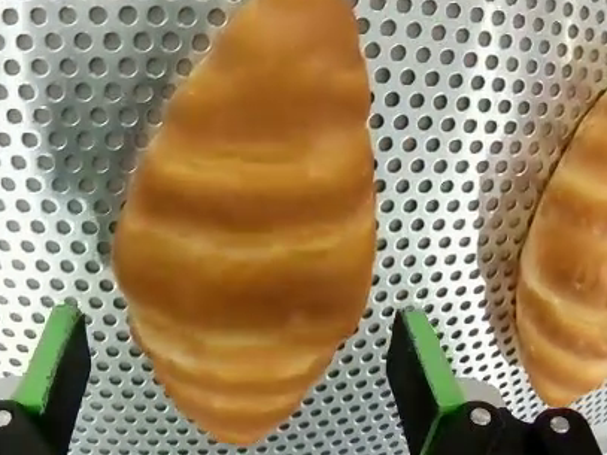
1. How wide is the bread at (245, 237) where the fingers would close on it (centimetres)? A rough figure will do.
Something like 6 cm.
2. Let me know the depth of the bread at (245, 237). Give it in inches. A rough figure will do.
The depth is 5 in.
